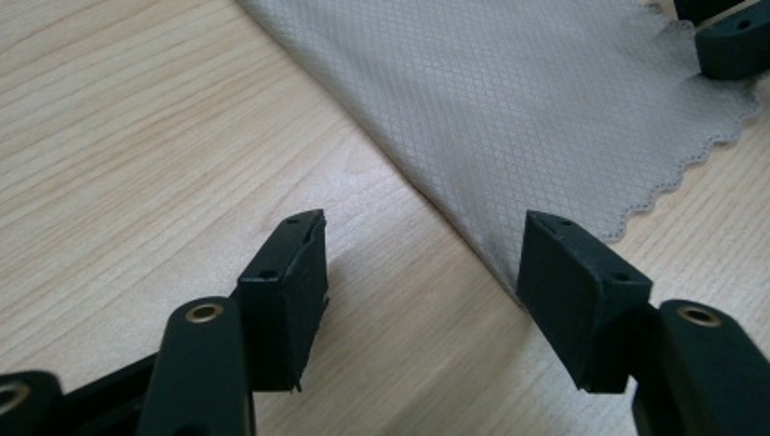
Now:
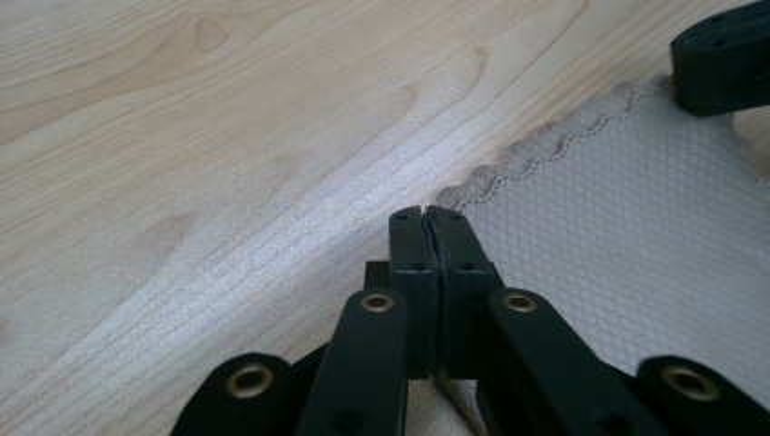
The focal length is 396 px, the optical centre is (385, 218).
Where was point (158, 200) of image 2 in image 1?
out of view
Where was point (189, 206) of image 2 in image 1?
out of view
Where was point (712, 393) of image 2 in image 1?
on the gripper
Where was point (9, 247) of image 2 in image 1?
out of view
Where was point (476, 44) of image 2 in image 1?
out of view
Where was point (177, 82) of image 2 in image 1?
out of view
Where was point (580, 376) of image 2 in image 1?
on the gripper
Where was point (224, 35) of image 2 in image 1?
out of view
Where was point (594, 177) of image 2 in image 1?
out of view
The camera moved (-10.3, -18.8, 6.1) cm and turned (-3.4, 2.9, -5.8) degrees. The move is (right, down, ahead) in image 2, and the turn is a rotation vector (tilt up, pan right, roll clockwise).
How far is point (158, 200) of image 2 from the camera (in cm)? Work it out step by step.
In image 1: out of view, so can't triangulate
Depth: about 11.4 cm
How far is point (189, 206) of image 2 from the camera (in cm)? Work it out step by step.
In image 1: out of view, so can't triangulate
Depth: about 11.4 cm
